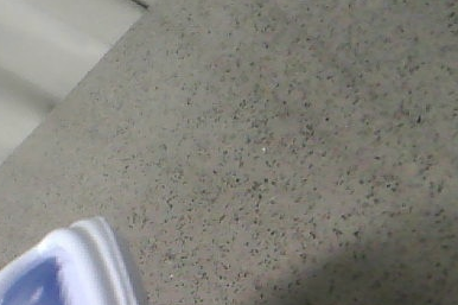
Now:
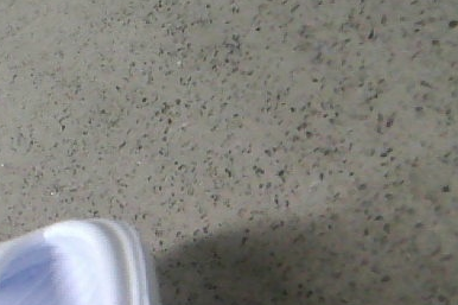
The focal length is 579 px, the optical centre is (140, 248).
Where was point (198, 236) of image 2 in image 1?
[292, 288]
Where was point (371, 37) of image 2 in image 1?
[419, 121]
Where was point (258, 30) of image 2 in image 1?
[327, 120]
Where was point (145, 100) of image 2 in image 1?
[238, 180]
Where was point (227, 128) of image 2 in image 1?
[308, 200]
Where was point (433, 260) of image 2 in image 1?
out of view
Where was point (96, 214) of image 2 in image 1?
[205, 275]
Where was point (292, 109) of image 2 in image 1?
[361, 182]
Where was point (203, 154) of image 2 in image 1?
[290, 222]
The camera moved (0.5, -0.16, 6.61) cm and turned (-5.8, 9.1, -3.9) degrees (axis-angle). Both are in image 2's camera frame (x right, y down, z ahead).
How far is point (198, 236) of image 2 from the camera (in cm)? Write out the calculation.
Same point in image 1: (292, 288)
Lens distortion: small
Corrected for the turn = (292, 288) rotated by (5.8, -9.1, 3.9) degrees = (196, 236)
Shift in x = 196 - 198 = -2 px, too small to triangulate
Depth by eye: about 24.3 cm
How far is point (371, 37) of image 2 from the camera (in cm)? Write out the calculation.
Same point in image 1: (419, 121)
Lens distortion: small
Corrected for the turn = (419, 121) rotated by (5.8, -9.1, 3.9) degrees = (328, 84)
Shift in y = 84 - 37 = 47 px
Pixels from centre = 84 - 248 = -164 px
Depth = (focal length * move down - pixels from centre * move ahead) / shift = (579 * (-0.16) - (-164) * 6.61) / 47 = (-92.64 - (-1084.04)) / 47 = 991.4 / 47 = 21.1 cm
